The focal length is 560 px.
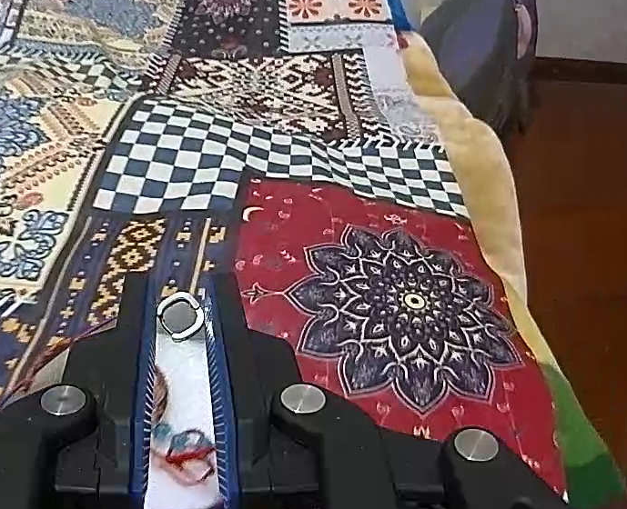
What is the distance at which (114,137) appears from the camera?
0.35 meters

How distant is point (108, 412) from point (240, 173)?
275 millimetres

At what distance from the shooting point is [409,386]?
9.36 inches

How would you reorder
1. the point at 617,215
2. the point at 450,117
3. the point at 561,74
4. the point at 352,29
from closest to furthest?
the point at 450,117
the point at 352,29
the point at 617,215
the point at 561,74

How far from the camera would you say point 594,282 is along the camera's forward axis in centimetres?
115.8

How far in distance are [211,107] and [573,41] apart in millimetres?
1515

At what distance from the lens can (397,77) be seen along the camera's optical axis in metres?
0.58

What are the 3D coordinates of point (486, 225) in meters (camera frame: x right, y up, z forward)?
(0.147, 0.019, 0.461)

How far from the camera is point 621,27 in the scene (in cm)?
155.3

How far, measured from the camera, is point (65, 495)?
67 millimetres

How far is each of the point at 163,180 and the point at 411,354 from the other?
0.601 ft

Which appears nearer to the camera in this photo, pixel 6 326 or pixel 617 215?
pixel 6 326

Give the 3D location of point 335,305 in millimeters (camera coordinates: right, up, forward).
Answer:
(11, -24, 266)

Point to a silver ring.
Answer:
(181, 312)

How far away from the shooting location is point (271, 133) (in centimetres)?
40.5

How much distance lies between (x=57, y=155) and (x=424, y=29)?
125.7 cm

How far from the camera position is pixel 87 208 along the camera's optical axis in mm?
308

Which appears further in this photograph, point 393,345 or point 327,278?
point 327,278
